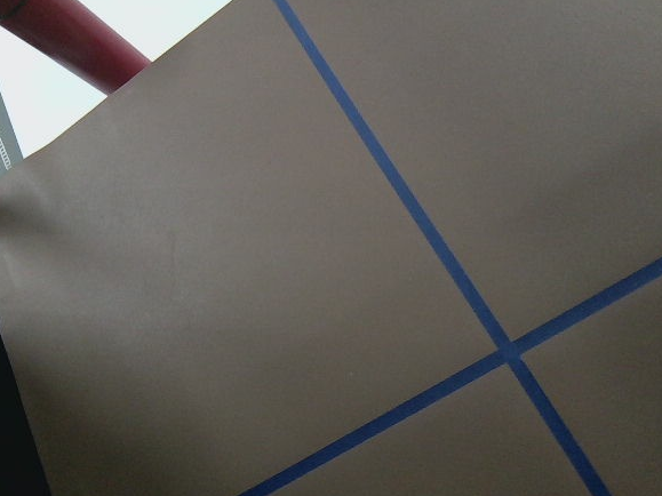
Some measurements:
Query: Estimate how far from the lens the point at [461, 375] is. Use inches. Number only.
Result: 14.6
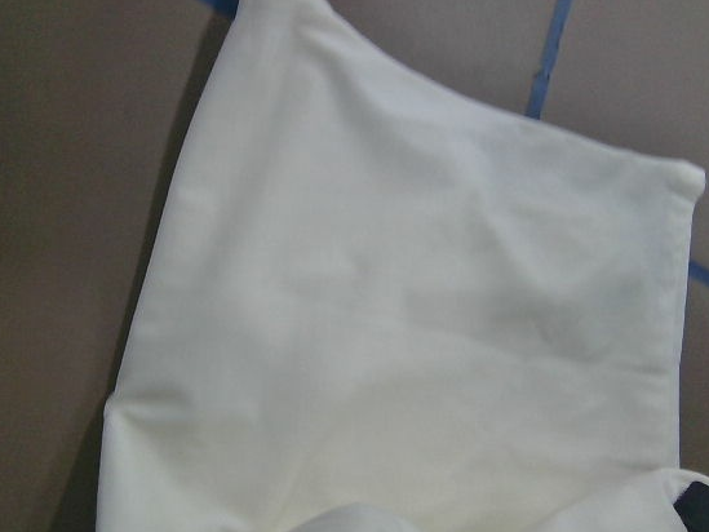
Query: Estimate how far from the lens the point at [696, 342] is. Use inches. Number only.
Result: 15.3
